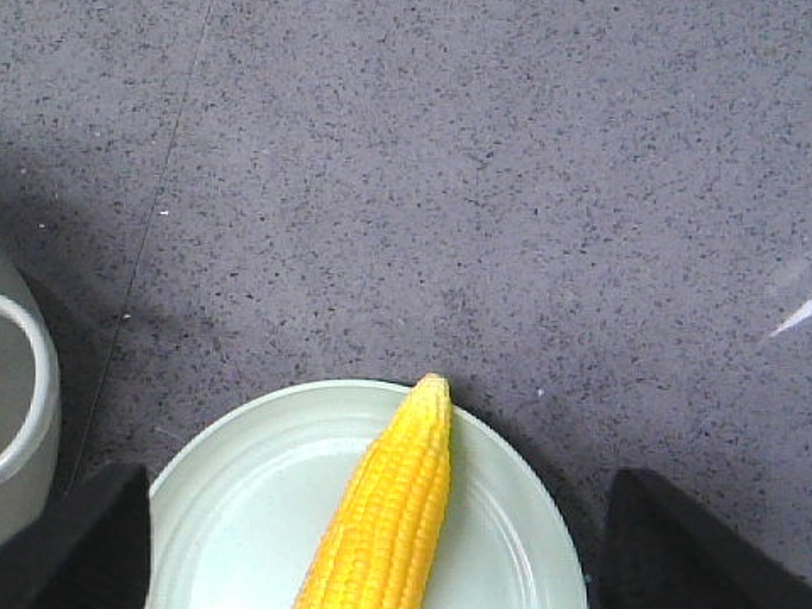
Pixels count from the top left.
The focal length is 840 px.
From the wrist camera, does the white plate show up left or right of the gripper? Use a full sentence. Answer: To center on the white plate, the arm must translate left.
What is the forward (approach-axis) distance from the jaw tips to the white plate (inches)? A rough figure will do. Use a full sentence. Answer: In the pointing direction, the distance still to close between the jaws and the white plate is 9 inches.
